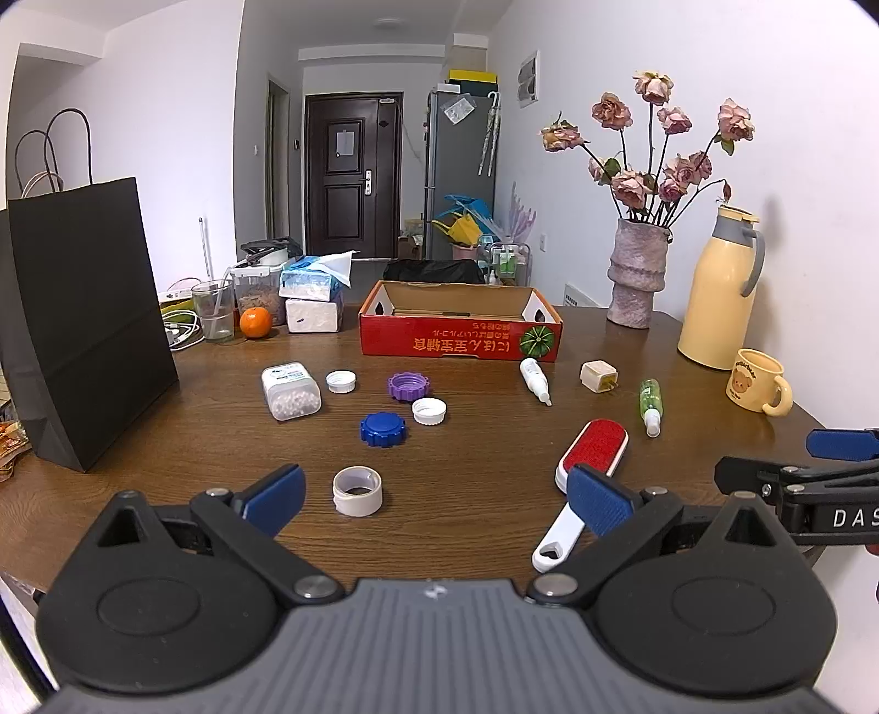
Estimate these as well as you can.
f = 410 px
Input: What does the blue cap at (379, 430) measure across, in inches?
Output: 2.0 inches
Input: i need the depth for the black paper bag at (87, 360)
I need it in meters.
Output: 0.362 meters
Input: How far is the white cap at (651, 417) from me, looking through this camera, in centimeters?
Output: 48.1 centimeters
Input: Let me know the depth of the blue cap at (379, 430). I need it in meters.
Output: 0.455 meters
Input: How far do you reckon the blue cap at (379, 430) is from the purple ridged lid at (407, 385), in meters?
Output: 0.120 meters
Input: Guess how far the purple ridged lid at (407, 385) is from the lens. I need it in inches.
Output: 22.2 inches
